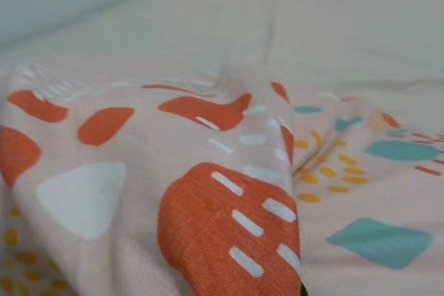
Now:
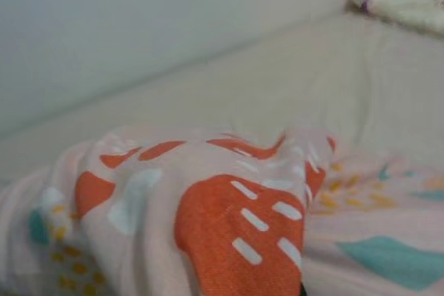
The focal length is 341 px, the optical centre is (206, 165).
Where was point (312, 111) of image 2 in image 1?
[201, 41]
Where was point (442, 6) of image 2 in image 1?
out of view
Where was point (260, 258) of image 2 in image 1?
moved
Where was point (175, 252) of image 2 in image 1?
moved
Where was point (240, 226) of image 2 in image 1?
moved
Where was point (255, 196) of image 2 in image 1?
moved
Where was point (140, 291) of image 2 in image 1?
moved
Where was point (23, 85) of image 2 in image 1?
out of view
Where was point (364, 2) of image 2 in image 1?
out of view
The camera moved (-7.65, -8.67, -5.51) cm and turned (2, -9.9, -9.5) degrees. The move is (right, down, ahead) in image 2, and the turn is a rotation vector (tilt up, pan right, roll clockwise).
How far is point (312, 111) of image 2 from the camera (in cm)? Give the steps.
Match in image 1: (201, 41)
Lens distortion: small
Corrected for the turn = (201, 41) rotated by (-2, 9.9, 9.5) degrees = (280, 58)
Disparity in y = 58 - 111 = -53 px
Pixels from centre = 58 - 165 = -107 px
Depth = (focal length * move down - pixels from centre * move ahead) / disparity = (341 * (-8.67) - (-107) * (-5.51)) / (-53) = (-2956.47 - 589.57) / (-53) = -3546.04 / (-53) = 66.9 cm
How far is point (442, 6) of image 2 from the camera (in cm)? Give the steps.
Match in image 1: out of view, so can't triangulate
Estimated depth ≈ 88.2 cm
